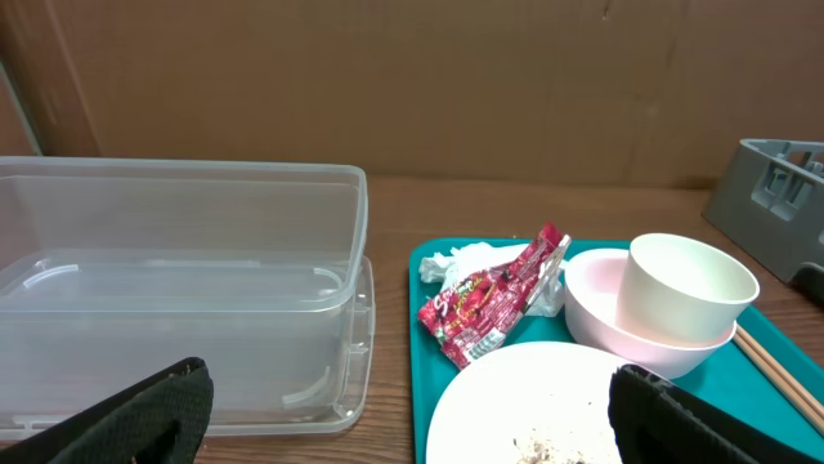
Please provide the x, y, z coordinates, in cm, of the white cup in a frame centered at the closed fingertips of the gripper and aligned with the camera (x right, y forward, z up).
(17.5, 16.3, -1.4)
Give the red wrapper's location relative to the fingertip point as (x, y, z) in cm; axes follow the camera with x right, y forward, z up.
(4.6, 22.1, -2.7)
